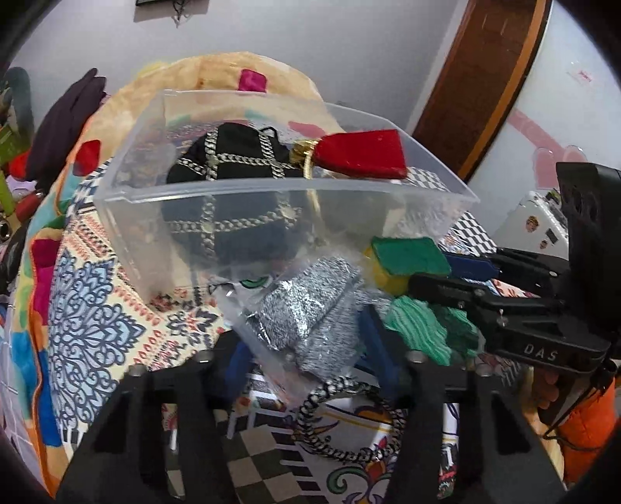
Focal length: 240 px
### what depth is the spot at (286, 159) at
No need to be exact. Use a full sentence.
The picture puts the spot at (286, 159) at a depth of 177 mm.

### What's the depth to the spot at (207, 122)? No need to be exact. Use a full sentence.
Relative to the camera, the spot at (207, 122) sits at a depth of 198 mm.

### quick check: the spot at (112, 323) or the spot at (387, 256) closer to cam? Use a full sentence.
The spot at (112, 323) and the spot at (387, 256) differ in depth, and the closer of them is the spot at (112, 323).

### how much farther is the spot at (412, 83) compared to the spot at (300, 435)
No need to be exact. Use a full sentence.
How much farther the spot at (412, 83) is than the spot at (300, 435) from the camera: 1509 mm.

